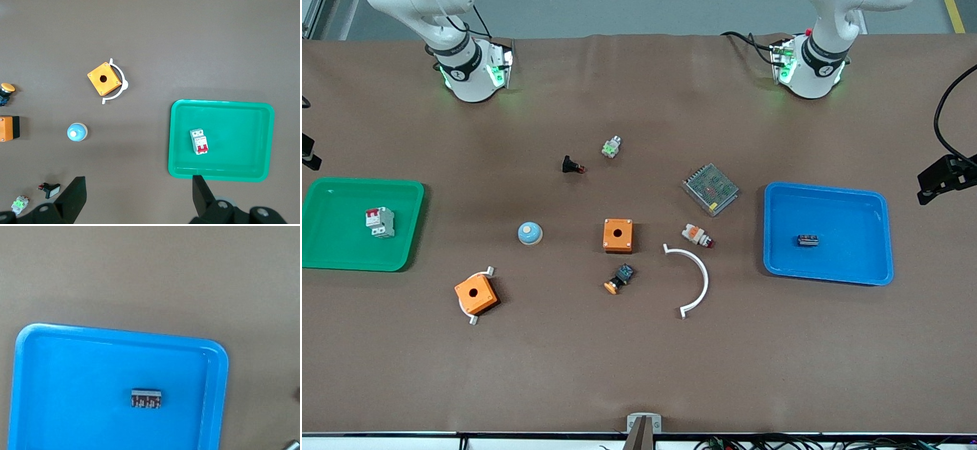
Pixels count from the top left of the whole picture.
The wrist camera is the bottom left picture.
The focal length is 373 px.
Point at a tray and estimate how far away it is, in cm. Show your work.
Location: (24, 405)
Edges: (11, 402), (222, 424)
Span in the image = sqrt((222 - 11)**2 + (424 - 402)**2) = 212 px
Real span ~ 33.6 cm
Distance from the camera = focal length * real span / span in the image = 373 * 33.6 / 212 = 59.1 cm
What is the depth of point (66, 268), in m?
0.60
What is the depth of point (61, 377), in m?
0.61
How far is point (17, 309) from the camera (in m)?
0.61
